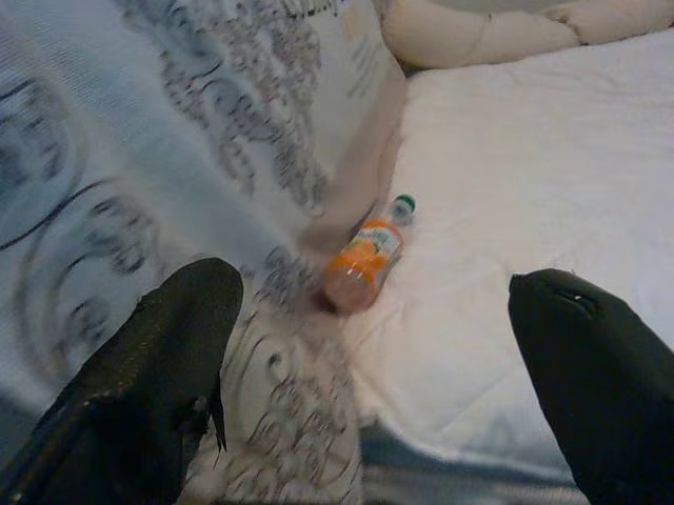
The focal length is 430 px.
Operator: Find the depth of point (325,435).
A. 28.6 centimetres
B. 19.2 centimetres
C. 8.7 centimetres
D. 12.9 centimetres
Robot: A
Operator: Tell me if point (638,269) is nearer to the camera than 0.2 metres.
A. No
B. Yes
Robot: A
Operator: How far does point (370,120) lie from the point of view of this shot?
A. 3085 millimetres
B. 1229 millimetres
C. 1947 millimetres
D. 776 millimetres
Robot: D
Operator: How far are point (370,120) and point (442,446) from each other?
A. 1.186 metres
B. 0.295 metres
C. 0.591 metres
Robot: C
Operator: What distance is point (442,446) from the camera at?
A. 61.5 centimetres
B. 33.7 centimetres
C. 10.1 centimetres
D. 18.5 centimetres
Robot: B
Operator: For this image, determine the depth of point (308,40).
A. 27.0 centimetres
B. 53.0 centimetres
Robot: B
